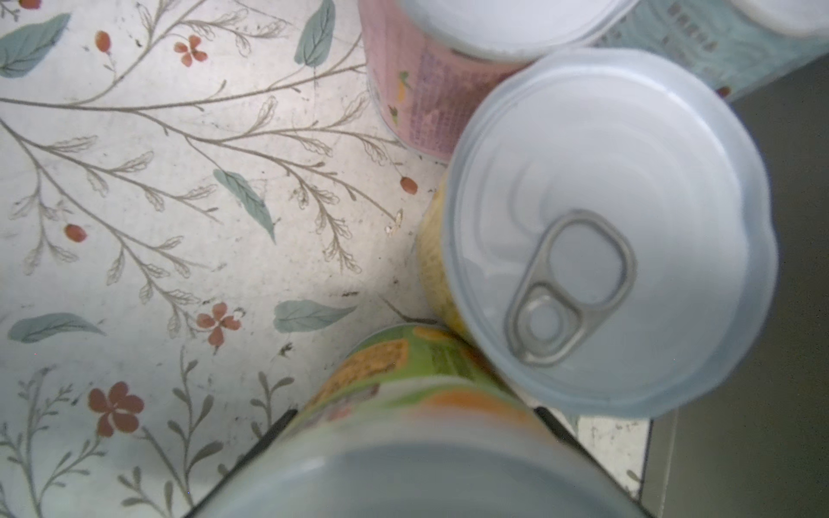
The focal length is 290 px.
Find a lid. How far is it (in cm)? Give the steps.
Pixel: (609, 245)
Edge pixels: (599, 413), (622, 49)
Size in pixels = √((622 - 599)² + (413 - 49)²) = 365 px
Physical size ≈ 7.5 cm
Depth = focal length · physical size / size in pixels = 290 · 7.5 / 365 = 6.0 cm
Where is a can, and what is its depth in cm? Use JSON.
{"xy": [741, 42], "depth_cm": 7.6}
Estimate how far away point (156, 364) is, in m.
0.111
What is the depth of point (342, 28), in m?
0.124
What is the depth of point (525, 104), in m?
0.063
